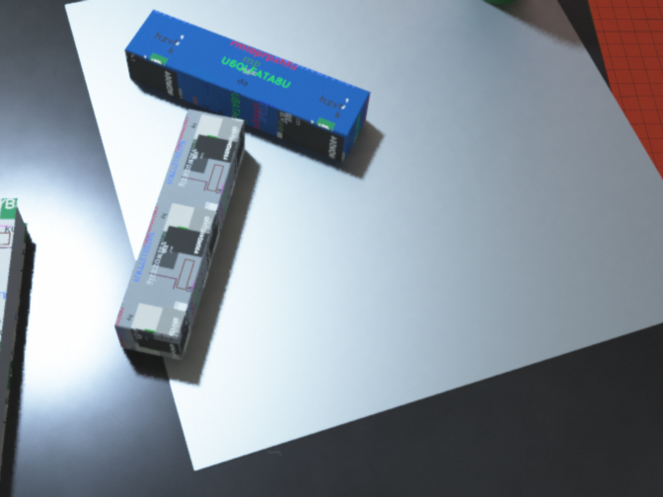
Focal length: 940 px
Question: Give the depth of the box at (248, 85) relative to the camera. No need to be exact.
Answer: 74 cm

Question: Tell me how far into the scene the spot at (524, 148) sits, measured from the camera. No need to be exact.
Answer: 78 cm

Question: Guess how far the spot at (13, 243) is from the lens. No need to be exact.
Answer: 67 cm

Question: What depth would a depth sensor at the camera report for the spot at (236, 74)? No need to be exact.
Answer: 75 cm

